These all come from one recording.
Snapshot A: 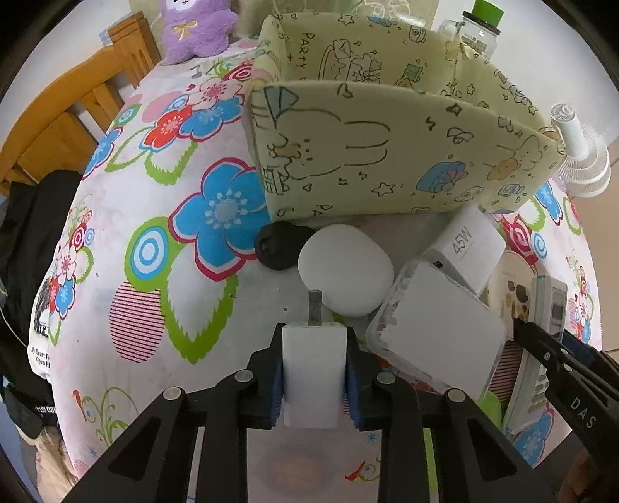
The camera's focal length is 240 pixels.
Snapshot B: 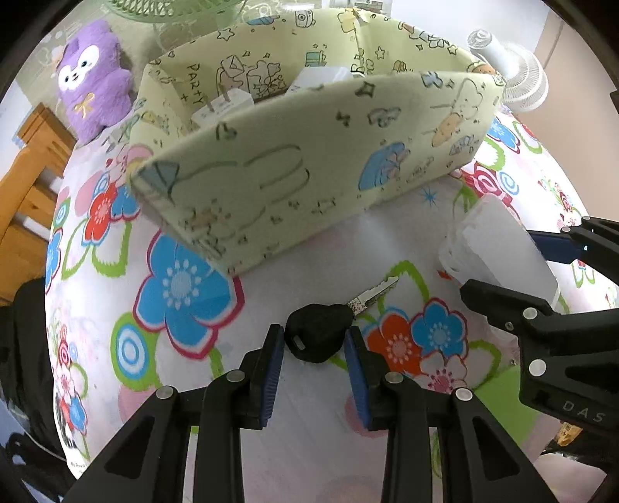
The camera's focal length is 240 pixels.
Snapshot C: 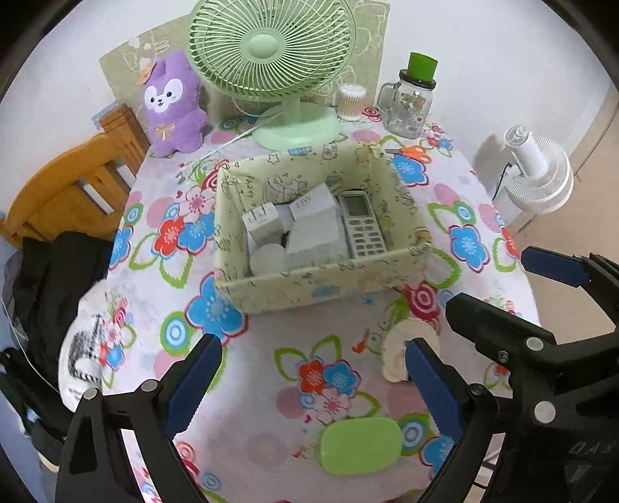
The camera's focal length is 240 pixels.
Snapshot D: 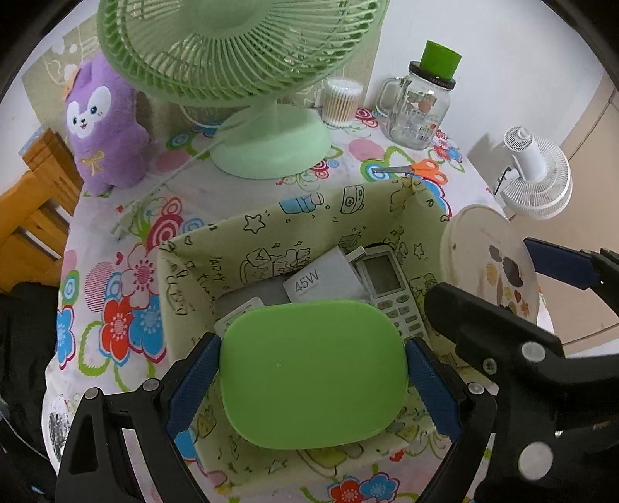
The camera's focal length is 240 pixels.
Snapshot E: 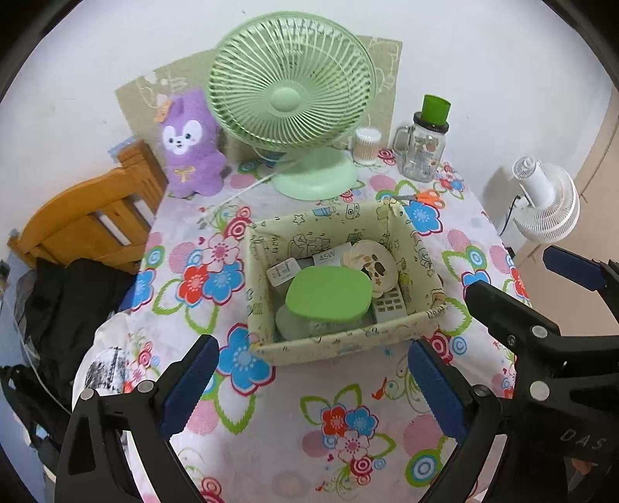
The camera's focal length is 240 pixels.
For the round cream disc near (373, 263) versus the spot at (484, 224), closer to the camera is the round cream disc near (373, 263).
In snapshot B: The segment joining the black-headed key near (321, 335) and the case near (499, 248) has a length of 10.8 centimetres.
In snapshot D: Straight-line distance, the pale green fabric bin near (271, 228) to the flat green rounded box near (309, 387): 9.4 centimetres.
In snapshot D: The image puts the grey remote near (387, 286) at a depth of 19.9 centimetres.
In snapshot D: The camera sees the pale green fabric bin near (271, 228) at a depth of 14.4 centimetres.
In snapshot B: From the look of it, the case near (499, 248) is 9.9 centimetres from the camera.
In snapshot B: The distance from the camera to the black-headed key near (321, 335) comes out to 11.3 centimetres.
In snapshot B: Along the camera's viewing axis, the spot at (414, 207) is 15.2 centimetres out.
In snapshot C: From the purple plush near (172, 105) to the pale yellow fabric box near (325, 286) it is 42.2 centimetres.
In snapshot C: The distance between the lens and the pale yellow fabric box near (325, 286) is 21.4 centimetres.
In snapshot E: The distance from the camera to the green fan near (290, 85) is 20.4 centimetres.
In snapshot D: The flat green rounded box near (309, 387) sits 9.7 centimetres from the camera.
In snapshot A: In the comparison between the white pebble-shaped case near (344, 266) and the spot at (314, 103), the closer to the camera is the spot at (314, 103).
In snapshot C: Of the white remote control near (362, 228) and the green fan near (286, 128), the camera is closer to the white remote control.
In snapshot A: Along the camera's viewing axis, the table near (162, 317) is 13.2 centimetres out.
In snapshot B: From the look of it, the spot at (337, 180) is 9.6 centimetres from the camera.
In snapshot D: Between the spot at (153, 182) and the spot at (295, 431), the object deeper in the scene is the spot at (153, 182).
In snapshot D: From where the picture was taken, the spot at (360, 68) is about 29.6 centimetres away.
